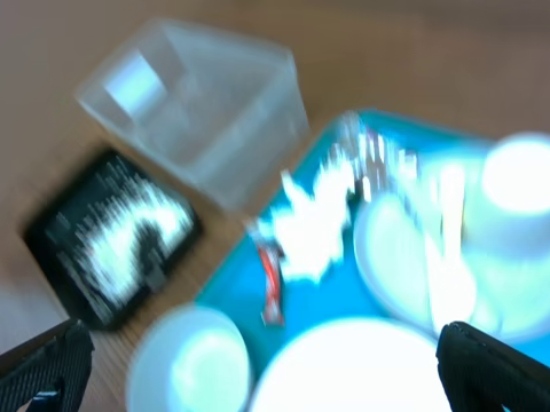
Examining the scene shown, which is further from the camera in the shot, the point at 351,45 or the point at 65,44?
the point at 65,44

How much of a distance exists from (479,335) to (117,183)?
0.564 metres

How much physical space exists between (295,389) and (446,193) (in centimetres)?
22.3

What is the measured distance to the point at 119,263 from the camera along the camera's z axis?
475mm

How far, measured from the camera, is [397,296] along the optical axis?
1.069ft

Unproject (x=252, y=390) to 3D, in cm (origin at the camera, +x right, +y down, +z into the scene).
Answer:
(-2.0, 16.7, 33.4)

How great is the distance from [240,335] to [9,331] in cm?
35.1

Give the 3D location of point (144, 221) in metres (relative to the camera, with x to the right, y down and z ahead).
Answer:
(-0.176, 0.021, 0.499)

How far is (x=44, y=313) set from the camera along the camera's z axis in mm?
481

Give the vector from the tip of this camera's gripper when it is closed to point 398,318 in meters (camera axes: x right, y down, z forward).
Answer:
(0.109, 0.063, 0.228)

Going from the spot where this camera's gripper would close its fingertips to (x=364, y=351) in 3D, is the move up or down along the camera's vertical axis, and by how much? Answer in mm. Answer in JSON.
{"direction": "down", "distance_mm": 88}

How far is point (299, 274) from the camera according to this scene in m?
0.363

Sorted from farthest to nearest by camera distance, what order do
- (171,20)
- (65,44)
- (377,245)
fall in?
(171,20), (65,44), (377,245)

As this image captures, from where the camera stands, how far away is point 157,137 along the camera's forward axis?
59.2cm

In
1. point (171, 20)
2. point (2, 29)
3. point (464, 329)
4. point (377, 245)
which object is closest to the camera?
point (464, 329)

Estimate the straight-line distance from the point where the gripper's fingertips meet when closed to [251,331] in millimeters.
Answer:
286

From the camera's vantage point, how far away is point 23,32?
597 millimetres

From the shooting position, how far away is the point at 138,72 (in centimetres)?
59.2

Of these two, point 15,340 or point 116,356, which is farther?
point 15,340

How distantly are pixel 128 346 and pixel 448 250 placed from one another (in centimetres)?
34.5

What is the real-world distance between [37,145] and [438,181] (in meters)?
0.704

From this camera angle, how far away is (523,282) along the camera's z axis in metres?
0.299

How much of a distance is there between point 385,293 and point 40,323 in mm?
436

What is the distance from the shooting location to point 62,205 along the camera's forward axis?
57.5cm

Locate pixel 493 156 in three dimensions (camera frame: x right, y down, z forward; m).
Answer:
(0.162, -0.037, 0.279)

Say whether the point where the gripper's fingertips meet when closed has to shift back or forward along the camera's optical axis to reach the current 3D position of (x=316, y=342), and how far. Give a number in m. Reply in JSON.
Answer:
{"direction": "forward", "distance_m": 0.229}

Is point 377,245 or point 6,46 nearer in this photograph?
point 377,245
